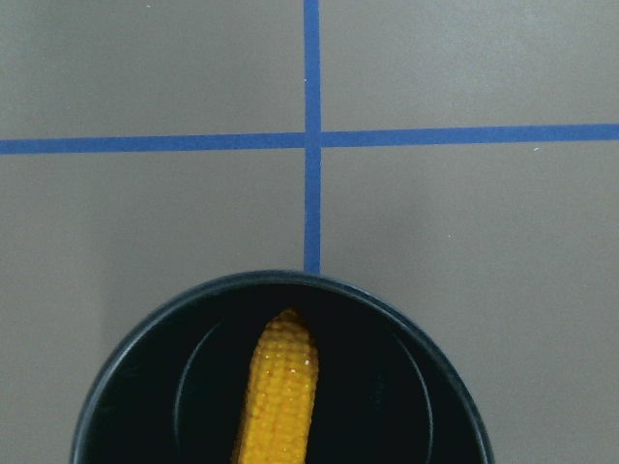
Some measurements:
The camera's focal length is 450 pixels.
how far between the spot at (158,267) and the spot at (236,19)
Report lengths in m.

0.170

Between the spot at (567,176) and the spot at (48,212), how far is it? Report lengths in m.

0.326

What's the camera's distance to the spot at (236,19)? Report lengths in m.

0.294

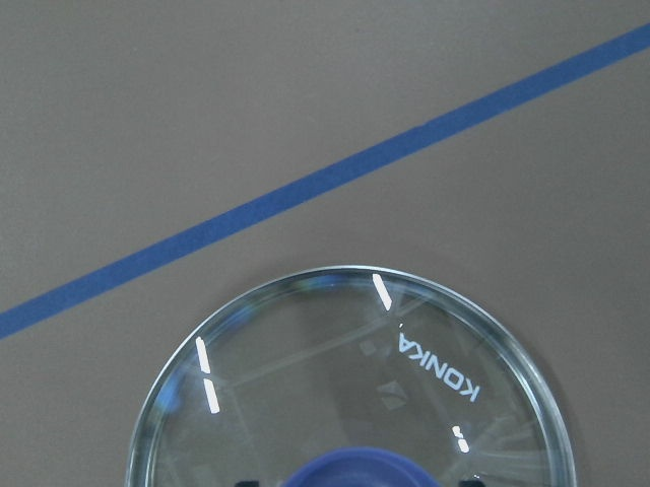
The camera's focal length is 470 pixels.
how far between the spot at (411,343) and the spot at (626,458)
Report lengths in m.

0.102

Between the spot at (158,470) and the spot at (374,342), how far is it? Report lengths in m.

0.103

What's the camera's distance to the spot at (411,343)? Report lengths in m.

0.198

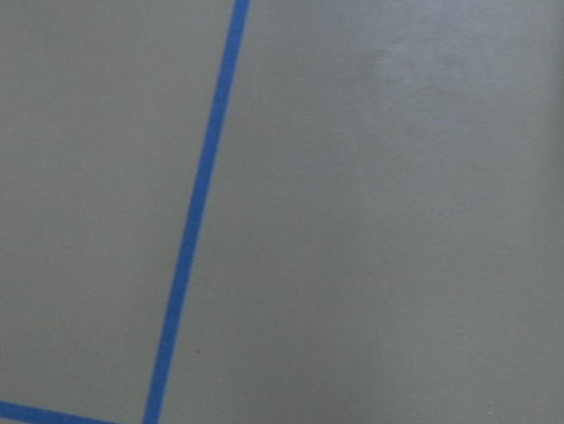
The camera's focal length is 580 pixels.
how far between the spot at (43,34) and the spot at (61,74)
Report lengths in m.

0.031

Between the spot at (209,13) and the spot at (453,272), how far is it? Report lengths in m.

0.232

What's the camera's distance to the spot at (357,4)? Report lengths in m.

0.379

